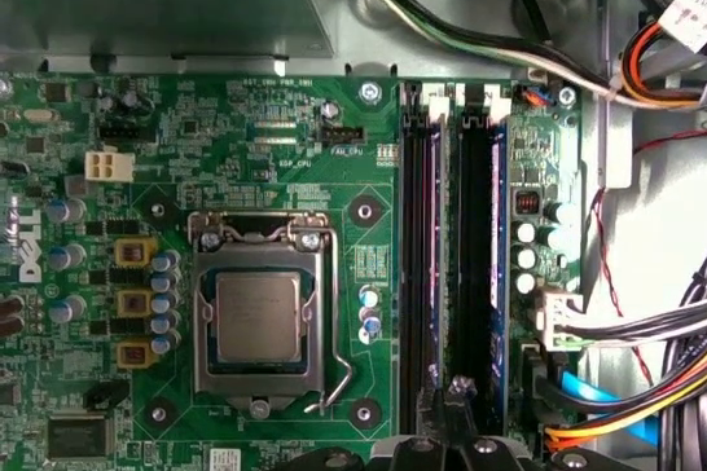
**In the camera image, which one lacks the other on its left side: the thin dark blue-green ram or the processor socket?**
the processor socket

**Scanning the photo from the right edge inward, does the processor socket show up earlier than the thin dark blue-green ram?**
no

